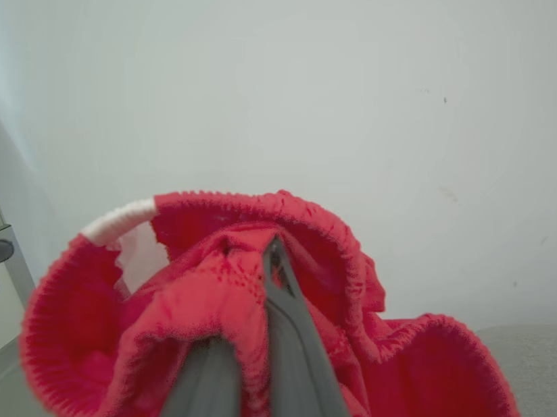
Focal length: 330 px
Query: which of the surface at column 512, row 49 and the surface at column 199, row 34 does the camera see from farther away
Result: the surface at column 199, row 34
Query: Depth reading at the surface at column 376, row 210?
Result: 60.4 cm
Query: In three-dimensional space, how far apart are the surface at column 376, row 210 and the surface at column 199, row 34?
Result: 42.2 cm
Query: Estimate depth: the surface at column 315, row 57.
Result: 52.6 cm
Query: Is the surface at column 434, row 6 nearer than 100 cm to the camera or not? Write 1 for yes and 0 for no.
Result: 1
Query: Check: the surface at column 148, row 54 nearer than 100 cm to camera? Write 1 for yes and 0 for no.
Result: 1
